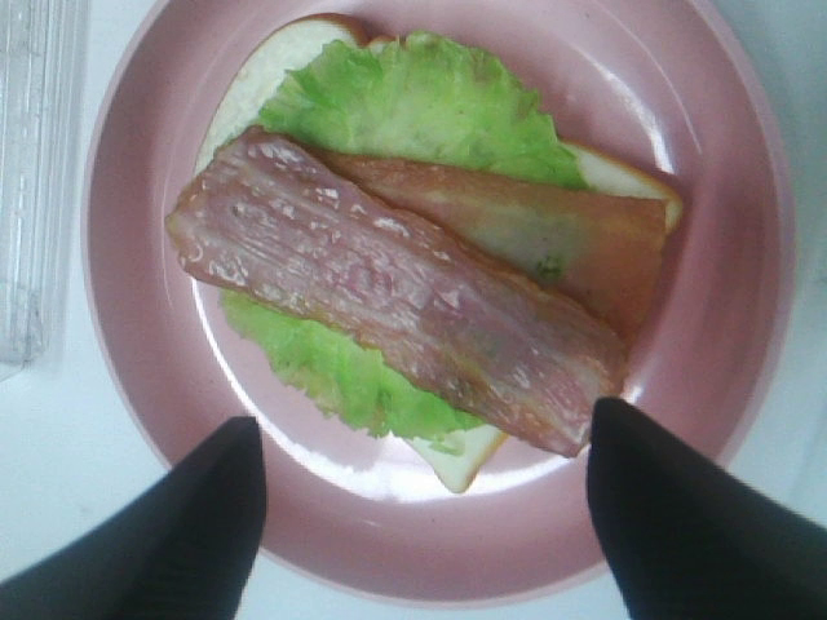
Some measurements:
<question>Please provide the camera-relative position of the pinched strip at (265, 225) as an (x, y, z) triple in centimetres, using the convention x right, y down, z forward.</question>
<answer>(-4.4, -1.8, 19.0)</answer>
